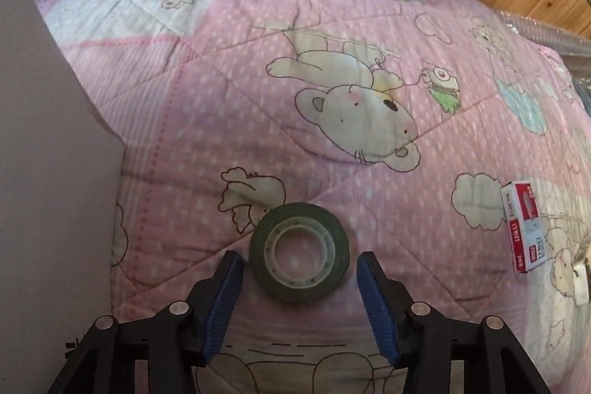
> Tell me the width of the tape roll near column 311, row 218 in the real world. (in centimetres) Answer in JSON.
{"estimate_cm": 4.7}
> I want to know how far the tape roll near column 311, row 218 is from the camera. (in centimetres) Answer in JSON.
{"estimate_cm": 12.6}
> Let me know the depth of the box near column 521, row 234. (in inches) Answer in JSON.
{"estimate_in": 5.5}
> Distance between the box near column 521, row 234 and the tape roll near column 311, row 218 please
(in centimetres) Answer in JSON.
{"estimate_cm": 15.9}
